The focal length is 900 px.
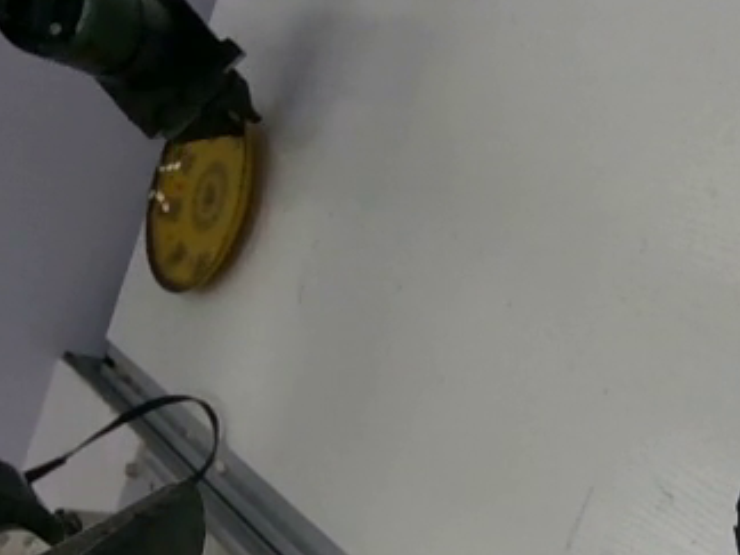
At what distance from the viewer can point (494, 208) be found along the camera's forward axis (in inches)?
18.20

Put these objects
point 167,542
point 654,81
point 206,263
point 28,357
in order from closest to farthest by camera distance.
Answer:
point 167,542 < point 654,81 < point 206,263 < point 28,357

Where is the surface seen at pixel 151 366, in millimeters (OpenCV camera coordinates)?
(-167, 71, 717)

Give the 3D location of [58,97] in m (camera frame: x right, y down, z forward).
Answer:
(-0.249, -0.143, 0.775)

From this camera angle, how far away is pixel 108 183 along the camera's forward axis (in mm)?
813

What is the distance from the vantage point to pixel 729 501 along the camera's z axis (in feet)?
1.05

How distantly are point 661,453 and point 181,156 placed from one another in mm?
493

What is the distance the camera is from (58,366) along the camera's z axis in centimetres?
83.7

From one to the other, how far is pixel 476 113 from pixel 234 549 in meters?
0.30

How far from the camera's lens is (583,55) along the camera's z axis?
441mm

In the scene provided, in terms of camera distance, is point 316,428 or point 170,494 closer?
point 170,494

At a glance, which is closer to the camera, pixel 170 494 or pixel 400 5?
pixel 170 494

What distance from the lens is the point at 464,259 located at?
0.47 m

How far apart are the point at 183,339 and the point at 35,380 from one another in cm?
22.2

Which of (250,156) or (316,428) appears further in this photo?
(250,156)

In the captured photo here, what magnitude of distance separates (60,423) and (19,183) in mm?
206

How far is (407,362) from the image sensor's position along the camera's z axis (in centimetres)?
48.5

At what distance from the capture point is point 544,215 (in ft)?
1.42

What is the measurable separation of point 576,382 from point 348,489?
0.17 m

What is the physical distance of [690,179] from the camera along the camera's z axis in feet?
1.23

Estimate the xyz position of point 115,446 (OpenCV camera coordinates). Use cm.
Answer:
(-19.8, 13.4, 72.2)

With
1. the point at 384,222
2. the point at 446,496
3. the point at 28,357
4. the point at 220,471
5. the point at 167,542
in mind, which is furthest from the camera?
the point at 28,357

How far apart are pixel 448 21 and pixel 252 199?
0.656 ft
